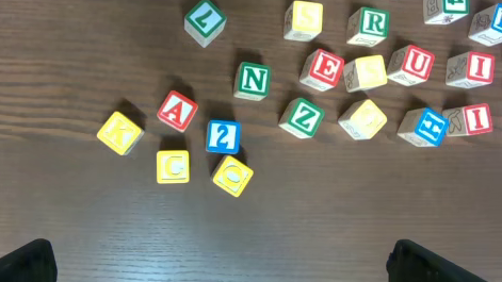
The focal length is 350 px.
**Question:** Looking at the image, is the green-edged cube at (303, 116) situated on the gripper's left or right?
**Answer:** Easy: right.

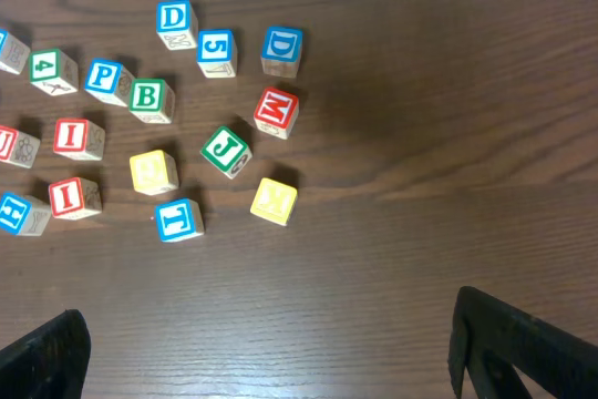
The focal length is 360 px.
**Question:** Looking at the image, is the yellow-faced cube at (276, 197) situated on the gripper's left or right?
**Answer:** Easy: right.

